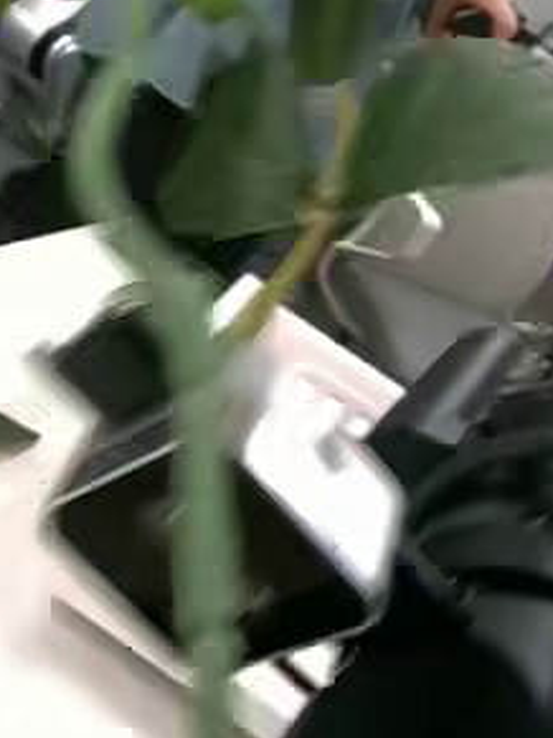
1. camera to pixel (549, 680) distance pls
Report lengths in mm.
~169 mm
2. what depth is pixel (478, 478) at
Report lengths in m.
~0.228 m
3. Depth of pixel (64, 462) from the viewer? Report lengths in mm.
~653 mm
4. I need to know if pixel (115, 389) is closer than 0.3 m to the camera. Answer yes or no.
yes
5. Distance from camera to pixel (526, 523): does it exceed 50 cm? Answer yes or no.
no
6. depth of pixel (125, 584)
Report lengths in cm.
~15.4 cm
